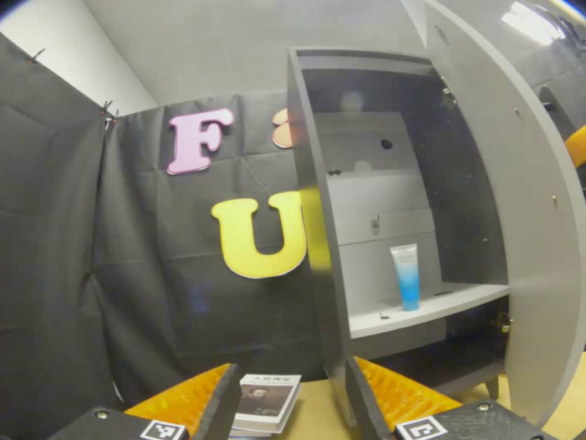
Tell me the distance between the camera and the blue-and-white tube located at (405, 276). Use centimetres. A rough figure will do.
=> Somewhere near 48 cm.
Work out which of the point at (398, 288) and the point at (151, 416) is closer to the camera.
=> The point at (151, 416) sits closer.
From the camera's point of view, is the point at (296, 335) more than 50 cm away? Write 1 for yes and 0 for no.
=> 1
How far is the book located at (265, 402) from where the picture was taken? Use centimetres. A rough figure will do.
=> Roughly 51 cm.
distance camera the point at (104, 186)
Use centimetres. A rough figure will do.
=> I'd estimate 99 cm.
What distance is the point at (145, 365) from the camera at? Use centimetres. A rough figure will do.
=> Maybe 83 cm.
